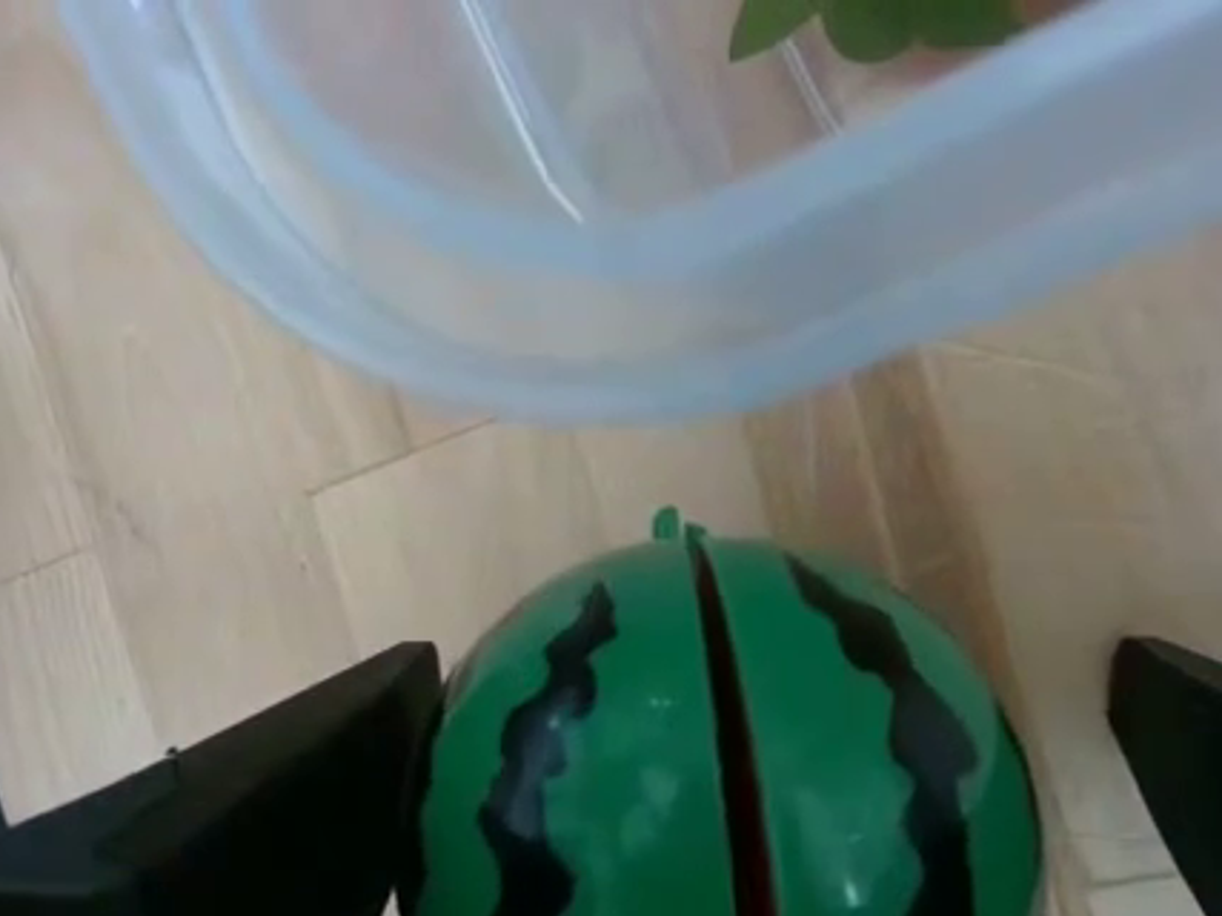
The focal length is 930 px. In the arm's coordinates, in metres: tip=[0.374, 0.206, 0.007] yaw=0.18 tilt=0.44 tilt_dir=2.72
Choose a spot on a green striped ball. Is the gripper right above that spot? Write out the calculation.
Green striped ball: at (728, 774)
Where the gripper would land: (777, 676)
Gap right in the image ~ 0.005 m (as if seen from straight overhead; perspective puts the point's pixel left of the landing spot)
Gap up in the image ~ 0.001 m
Image right, in the arm's axes = (cos(yaw), sin(yaw)) = (cos(0.18), sin(0.18)) = (0.984, 0.179)
Image up, in the arm's axes = (-sin(yaw), cos(yaw)) = (-0.179, 0.984)
Move = gap right * image right + gap up * image up = 0.005 * (0.984, 0.179) + 0.001 * (-0.179, 0.984) = (0.005, 0.002) m
Goal = tip + move = (0.374, 0.206) + (0.005, 0.002) = (0.379, 0.208) m
Distance to move = sqrt(0.005**2 + 0.002**2) = 0.005 m
Lined up (within 0.02 m)? 0.005 < 0.02, so yes
